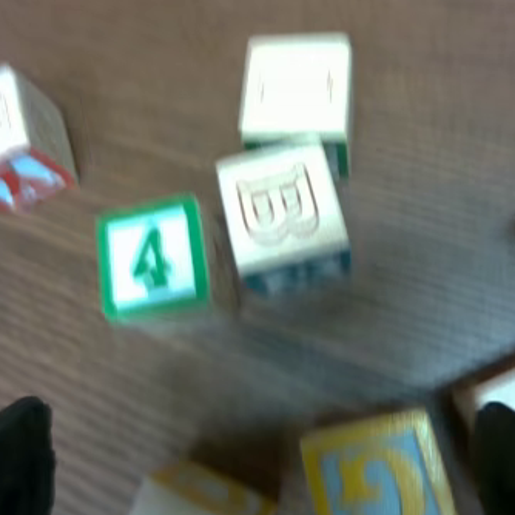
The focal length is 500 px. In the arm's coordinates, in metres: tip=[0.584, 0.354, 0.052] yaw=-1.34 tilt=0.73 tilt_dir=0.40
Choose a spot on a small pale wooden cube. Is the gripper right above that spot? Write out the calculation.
Small pale wooden cube: at (187, 494)
Spot straight below the gripper: (299, 415)
Offset right in the image ≈ -0.024 m
Offset up in the image ≈ -0.017 m
Image right, in the arm's axes = (cos(yaw), sin(yaw)) = (cos(-1.34), sin(-1.34)) = (0.229, -0.973)
Image up, in the arm's axes = (-sin(yaw), cos(yaw)) = (0.973, 0.229)
Move = offset right * image right + offset up * image up = -0.024 * (0.229, -0.973) + (-0.017) * (0.973, 0.229) = (-0.022, 0.019) m
New position = tip + move = (0.584, 0.354) + (-0.022, 0.019) = (0.562, 0.373) m
Distance to move = sqrt((-0.022)^2 + 0.019^2) = 0.029 m
Lined up (within 0.02 m)? 0.029 >= 0.02, so no
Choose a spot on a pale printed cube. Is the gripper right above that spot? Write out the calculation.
Pale printed cube: at (289, 238)
Spot straight below the gripper: (299, 415)
Offset right in the image ≈ 0.001 m
Offset up in the image ≈ 0.044 m
Image right, in the arm's axes = (cos(yaw), sin(yaw)) = (cos(-1.34), sin(-1.34)) = (0.229, -0.973)
Image up, in the arm's axes = (-sin(yaw), cos(yaw)) = (0.973, 0.229)
Move = offset right * image right + offset up * image up = 0.001 * (0.229, -0.973) + 0.044 * (0.973, 0.229) = (0.043, 0.009) m
New position = tip + move = (0.584, 0.354) + (0.043, 0.009) = (0.627, 0.363) m
Distance to move = sqrt(0.043^2 + 0.009^2) = 0.044 m
Lined up (within 0.02 m)? 0.044 >= 0.02, so no
